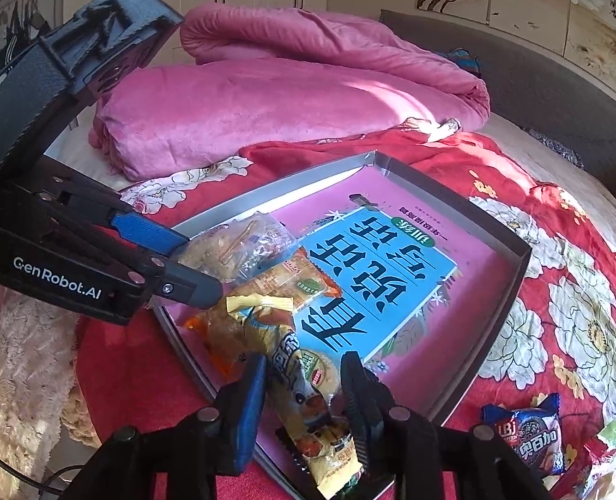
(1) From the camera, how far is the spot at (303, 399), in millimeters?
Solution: Its depth is about 93 millimeters.
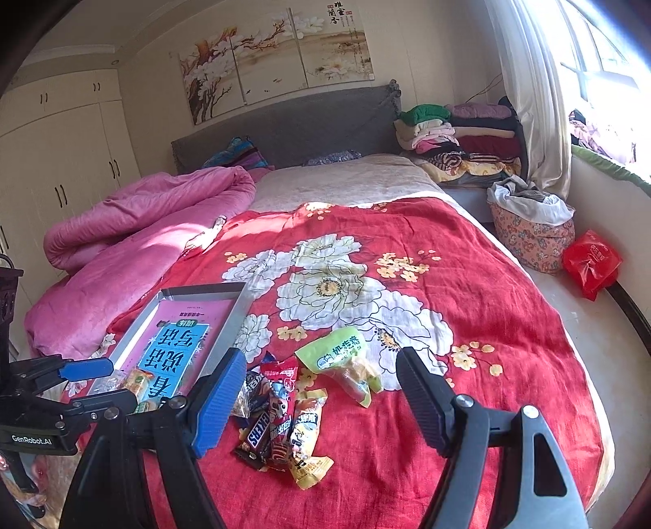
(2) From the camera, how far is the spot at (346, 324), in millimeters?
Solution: Its depth is about 307 millimeters.
